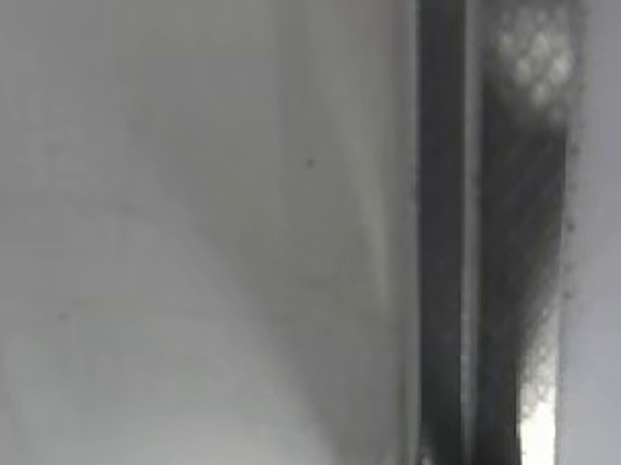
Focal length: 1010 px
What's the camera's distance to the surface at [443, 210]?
11.0 centimeters
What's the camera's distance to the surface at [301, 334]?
11.8 centimeters
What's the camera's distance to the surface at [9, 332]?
11.7 centimeters
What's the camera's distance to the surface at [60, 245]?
11.6 centimeters
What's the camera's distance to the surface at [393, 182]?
11.1 centimeters
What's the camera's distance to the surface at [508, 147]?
10.6 centimeters
